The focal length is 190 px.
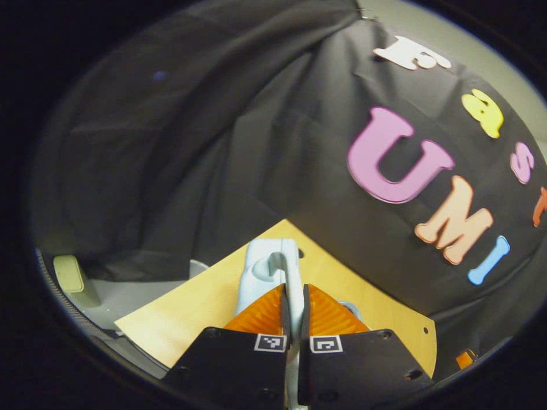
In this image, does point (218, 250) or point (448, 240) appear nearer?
point (448, 240)

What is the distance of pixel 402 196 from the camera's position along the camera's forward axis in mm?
493

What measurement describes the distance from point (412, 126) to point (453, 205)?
34.6cm

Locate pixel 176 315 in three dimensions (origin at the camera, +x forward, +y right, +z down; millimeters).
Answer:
(268, -208, 244)

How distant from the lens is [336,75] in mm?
476

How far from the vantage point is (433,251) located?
1.550ft

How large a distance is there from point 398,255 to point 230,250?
0.81 meters

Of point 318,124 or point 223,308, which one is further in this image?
point 318,124

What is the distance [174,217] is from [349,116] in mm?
835

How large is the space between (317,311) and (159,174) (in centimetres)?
67.9

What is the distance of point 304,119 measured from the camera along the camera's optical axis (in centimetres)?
58.9

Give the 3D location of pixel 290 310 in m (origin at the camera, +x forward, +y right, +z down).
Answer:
(0.095, 0.008, 0.073)

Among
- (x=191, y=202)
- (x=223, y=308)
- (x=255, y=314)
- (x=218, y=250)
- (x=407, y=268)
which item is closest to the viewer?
(x=255, y=314)

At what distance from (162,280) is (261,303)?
1.05 m

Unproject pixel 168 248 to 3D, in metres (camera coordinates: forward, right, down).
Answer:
(0.802, -0.543, 0.240)

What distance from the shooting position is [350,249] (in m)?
0.65

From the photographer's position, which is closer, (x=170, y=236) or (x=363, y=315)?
(x=363, y=315)

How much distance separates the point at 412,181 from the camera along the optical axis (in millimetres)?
463

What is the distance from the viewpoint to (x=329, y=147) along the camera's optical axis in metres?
0.58

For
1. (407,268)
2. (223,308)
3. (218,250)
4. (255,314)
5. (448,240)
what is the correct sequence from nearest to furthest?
(255,314) < (223,308) < (448,240) < (407,268) < (218,250)

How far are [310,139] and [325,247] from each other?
477 millimetres

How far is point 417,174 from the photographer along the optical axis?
0.45 meters

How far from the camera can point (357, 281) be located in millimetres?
621
